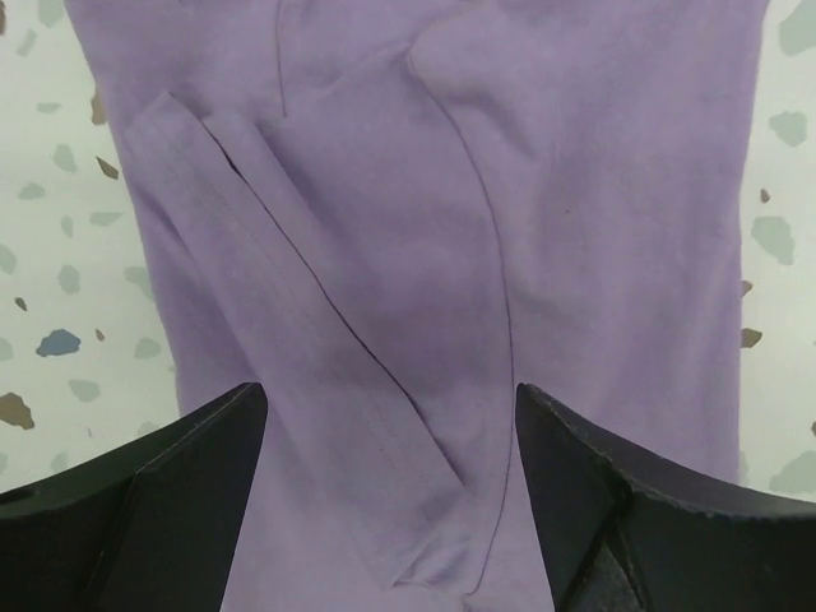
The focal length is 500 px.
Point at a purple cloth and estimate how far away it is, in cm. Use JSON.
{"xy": [477, 196], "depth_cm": 19.0}
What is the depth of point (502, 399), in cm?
20.5
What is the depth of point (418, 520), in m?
0.216
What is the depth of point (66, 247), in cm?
19.9
